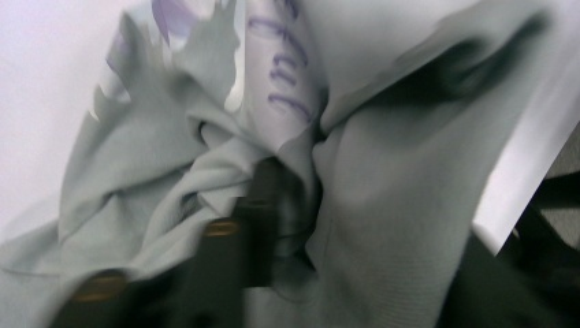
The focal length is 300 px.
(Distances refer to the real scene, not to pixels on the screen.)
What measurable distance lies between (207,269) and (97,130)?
6.74 inches

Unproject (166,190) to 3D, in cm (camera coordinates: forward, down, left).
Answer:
(19.3, 1.7, 8.1)

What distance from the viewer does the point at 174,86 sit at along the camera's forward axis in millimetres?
185

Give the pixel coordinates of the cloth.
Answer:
(382, 205)

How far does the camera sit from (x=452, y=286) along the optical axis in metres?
0.058

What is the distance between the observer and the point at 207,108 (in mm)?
179

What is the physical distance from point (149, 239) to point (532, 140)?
302mm

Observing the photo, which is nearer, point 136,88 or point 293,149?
point 293,149

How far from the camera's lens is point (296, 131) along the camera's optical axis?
131 mm

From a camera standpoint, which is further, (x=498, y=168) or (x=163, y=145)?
(x=498, y=168)

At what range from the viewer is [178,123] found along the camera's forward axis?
190 mm

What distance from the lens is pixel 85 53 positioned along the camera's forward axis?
0.195 m

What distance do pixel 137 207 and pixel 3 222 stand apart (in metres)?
0.079

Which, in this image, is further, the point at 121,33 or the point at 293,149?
the point at 121,33

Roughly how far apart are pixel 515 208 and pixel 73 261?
12.72 inches

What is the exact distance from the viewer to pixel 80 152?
0.187m

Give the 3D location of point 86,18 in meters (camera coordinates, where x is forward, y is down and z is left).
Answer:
(0.196, -0.097, 0.136)

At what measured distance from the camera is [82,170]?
187 millimetres
